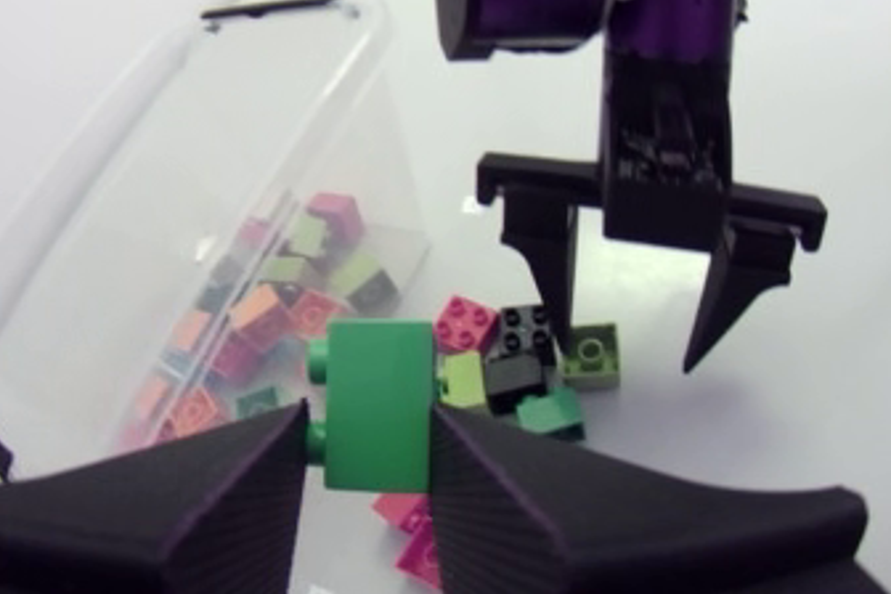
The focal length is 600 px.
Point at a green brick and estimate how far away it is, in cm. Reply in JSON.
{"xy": [375, 356], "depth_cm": 10.1}
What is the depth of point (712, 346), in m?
0.252
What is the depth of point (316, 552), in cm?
31.5
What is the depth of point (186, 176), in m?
0.421
